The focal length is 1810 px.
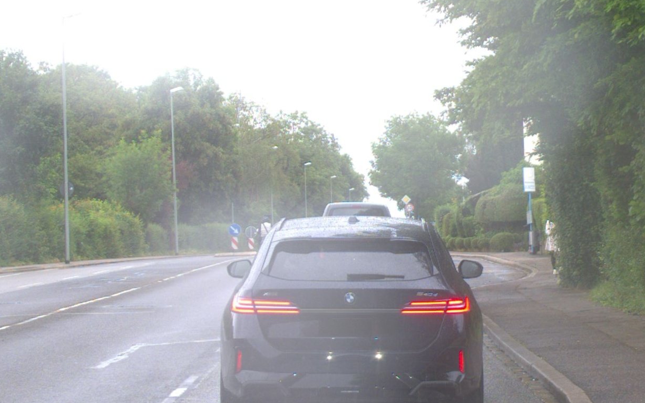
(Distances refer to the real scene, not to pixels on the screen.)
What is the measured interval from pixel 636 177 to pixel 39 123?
162ft

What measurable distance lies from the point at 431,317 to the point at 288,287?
96 cm

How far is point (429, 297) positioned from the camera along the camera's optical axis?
11.8m

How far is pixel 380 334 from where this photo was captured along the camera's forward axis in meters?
11.8

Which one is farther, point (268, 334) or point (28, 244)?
point (28, 244)

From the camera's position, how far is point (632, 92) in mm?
23412

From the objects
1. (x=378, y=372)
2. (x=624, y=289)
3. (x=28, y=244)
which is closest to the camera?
(x=378, y=372)

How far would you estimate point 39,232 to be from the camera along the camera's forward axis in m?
72.1

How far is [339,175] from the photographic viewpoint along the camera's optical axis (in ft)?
38.8

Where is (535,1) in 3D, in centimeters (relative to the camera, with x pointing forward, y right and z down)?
(2229, 263, -245)

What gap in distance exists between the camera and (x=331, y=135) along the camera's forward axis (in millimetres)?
11830

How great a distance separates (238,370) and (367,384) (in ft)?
2.77

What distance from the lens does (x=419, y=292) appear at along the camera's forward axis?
1184cm

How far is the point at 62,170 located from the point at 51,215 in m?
2.09

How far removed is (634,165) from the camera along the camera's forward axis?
26.6 meters

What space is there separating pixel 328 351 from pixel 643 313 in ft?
43.8

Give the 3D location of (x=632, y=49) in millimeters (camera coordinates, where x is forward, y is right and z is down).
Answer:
(22765, 3916, -1907)

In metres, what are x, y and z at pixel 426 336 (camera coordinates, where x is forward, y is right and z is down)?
(11.80, 0.68, 0.88)

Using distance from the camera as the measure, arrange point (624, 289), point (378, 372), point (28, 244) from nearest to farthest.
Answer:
point (378, 372), point (624, 289), point (28, 244)

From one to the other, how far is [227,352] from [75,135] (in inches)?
2510

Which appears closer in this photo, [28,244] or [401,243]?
[401,243]

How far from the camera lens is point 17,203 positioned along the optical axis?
69.7 meters
